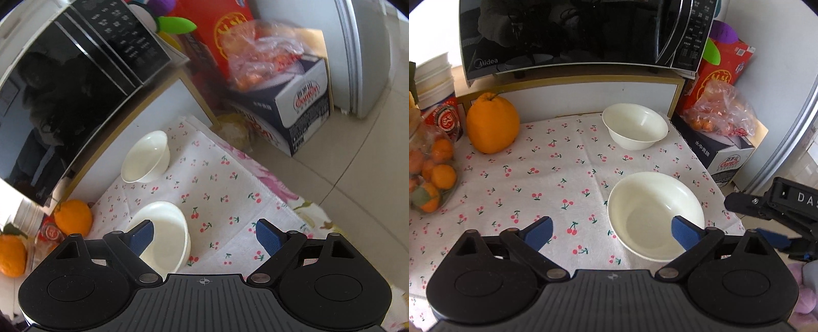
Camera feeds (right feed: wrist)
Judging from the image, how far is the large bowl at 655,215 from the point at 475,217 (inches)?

9.6

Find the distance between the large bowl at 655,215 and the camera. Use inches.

9.7

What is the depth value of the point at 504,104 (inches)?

9.7

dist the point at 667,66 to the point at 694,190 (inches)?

9.6

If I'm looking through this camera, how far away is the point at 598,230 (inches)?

8.8

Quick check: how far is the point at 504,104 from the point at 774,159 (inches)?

32.2

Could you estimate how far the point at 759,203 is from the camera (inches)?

4.6

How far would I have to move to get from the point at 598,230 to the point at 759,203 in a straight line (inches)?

7.0

